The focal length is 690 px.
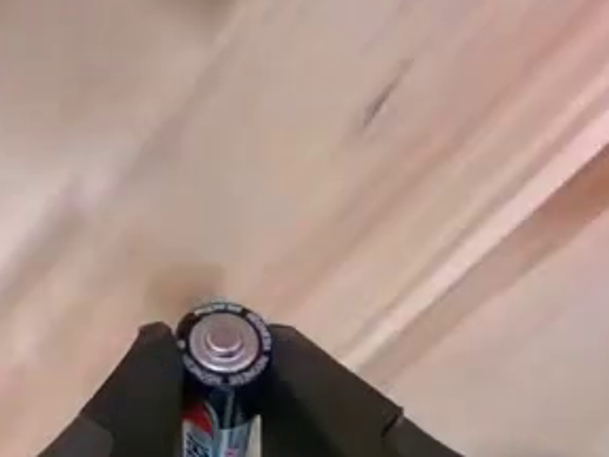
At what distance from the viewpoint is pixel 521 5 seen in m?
0.154

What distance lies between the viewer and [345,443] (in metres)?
0.070

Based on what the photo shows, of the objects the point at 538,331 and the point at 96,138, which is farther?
the point at 538,331

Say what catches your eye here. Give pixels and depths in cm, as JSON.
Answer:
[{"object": "battery", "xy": [216, 449], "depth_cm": 10.3}]

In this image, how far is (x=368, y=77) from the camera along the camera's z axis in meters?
0.148

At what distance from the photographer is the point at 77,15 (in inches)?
4.69

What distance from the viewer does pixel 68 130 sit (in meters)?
0.128

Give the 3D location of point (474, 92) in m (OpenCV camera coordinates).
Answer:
(0.036, -0.030, 0.160)

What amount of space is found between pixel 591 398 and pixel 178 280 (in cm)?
14.2

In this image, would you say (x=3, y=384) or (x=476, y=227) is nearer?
(x=3, y=384)

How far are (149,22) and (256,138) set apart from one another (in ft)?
0.109

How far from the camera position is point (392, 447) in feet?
0.228

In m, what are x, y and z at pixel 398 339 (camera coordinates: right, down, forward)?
(0.024, 0.029, 0.187)

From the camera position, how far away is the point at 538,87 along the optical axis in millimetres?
165

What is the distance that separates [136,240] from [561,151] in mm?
103

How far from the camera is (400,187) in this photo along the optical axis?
0.164m

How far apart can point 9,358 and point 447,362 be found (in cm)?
11.7

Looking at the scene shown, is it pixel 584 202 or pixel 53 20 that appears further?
pixel 584 202
